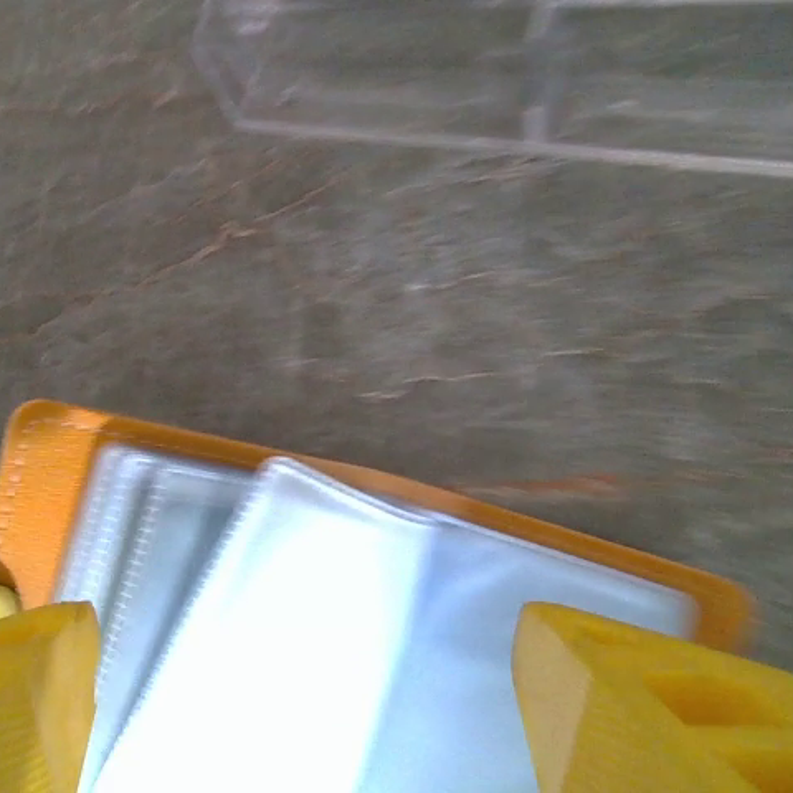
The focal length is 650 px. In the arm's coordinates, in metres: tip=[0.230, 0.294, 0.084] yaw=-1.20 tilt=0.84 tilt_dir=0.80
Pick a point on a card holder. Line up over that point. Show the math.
Card holder: pixel (38, 479)
Where the gripper would land: (411, 617)
Gap right in the picture ≈ -0.051 m
Gap up in the picture ≈ 0.025 m
Picture right, in the arm's axes = (cos(yaw), sin(yaw)) = (cos(-1.20), sin(-1.20)) = (0.362, -0.932)
Picture up, in the arm's axes = (-sin(yaw), cos(yaw)) = (0.932, 0.362)
Move = gap right × picture right + gap up × picture up = -0.051 × (0.362, -0.932) + 0.025 × (0.932, 0.362) = (0.005, 0.057) m
Target = tip + move = (0.230, 0.294) + (0.005, 0.057) = (0.235, 0.351) m
Length of the move = √(0.005² + 0.057²) = 0.057 m
Lined up before the move (within 0.02 m)? 0.057 ≥ 0.02, so no
